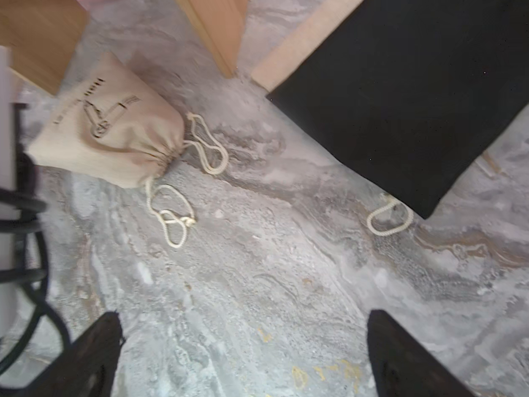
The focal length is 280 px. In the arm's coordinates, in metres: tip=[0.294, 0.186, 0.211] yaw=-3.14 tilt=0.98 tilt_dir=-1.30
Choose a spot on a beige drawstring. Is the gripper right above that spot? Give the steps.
Beige drawstring: at (392, 202)
Spot straight below the gripper: (320, 322)
Offset right in the image ~ 0.078 m
Offset up in the image ~ 0.094 m
Image right, in the arm's axes = (cos(yaw), sin(yaw)) = (cos(-3.14), sin(-3.14)) = (-1.000, -0.002)
Image up, in the arm's axes = (-sin(yaw), cos(yaw)) = (0.002, -1.000)
Move = offset right * image right + offset up * image up = 0.078 * (-1.000, -0.002) + 0.094 * (0.002, -1.000) = (-0.078, -0.094) m
New position = tip + move = (0.294, 0.186) + (-0.078, -0.094) = (0.216, 0.092) m
Length of the move = sqrt((-0.078)**2 + (-0.094)**2) = 0.122 m
Lined up (within 0.02 m)? 0.122 >= 0.02, so no
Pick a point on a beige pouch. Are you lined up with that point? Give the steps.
Beige pouch: at (113, 132)
Spot straight below the gripper: (320, 322)
Offset right in the image ~ -0.215 m
Offset up in the image ~ 0.190 m
Image right, in the arm's axes = (cos(yaw), sin(yaw)) = (cos(-3.14), sin(-3.14)) = (-1.000, -0.002)
Image up, in the arm's axes = (-sin(yaw), cos(yaw)) = (0.002, -1.000)
Move = offset right * image right + offset up * image up = -0.215 * (-1.000, -0.002) + 0.190 * (0.002, -1.000) = (0.215, -0.190) m
New position = tip + move = (0.294, 0.186) + (0.215, -0.190) = (0.509, -0.004) m
Length of the move = sqrt(0.215**2 + (-0.190)**2) = 0.287 m
Lined up (within 0.02 m)? 0.287 >= 0.02, so no
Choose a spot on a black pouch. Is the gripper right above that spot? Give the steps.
Black pouch: at (423, 76)
Spot straight below the gripper: (320, 322)
Offset right in the image ~ 0.128 m
Offset up in the image ~ 0.206 m
Image right, in the arm's axes = (cos(yaw), sin(yaw)) = (cos(-3.14), sin(-3.14)) = (-1.000, -0.002)
Image up, in the arm's axes = (-sin(yaw), cos(yaw)) = (0.002, -1.000)
Move = offset right * image right + offset up * image up = 0.128 * (-1.000, -0.002) + 0.206 * (0.002, -1.000) = (-0.128, -0.206) m
New position = tip + move = (0.294, 0.186) + (-0.128, -0.206) = (0.166, -0.020) m
Length of the move = sqrt((-0.128)**2 + (-0.206)**2) = 0.243 m
Lined up (within 0.02 m)? 0.243 >= 0.02, so no
